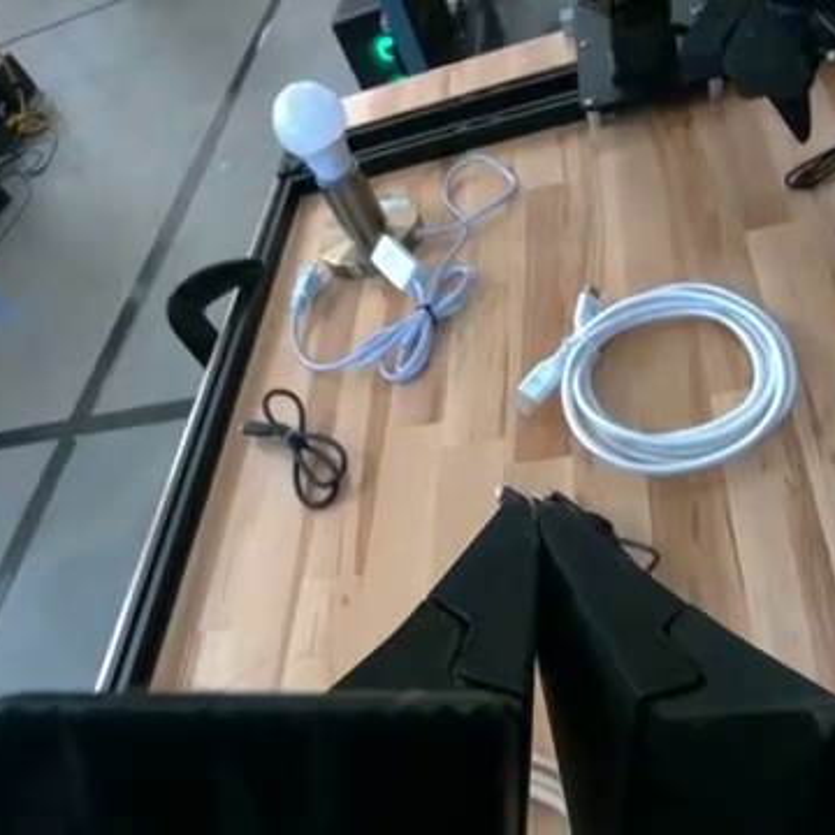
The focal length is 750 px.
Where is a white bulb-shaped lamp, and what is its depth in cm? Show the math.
Location: (309, 117)
Endpoints: (301, 81), (320, 181)
Size in the image = √((320 − 301)² + (181 − 81)²) = 102 px
True size ≈ 7.7 cm
Distance from the camera = focal length × true size / size in the image = 750 × 7.7 / 102 = 56.6 cm
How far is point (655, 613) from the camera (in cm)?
7.3
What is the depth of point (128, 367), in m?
2.35
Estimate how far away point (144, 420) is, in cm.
215.2
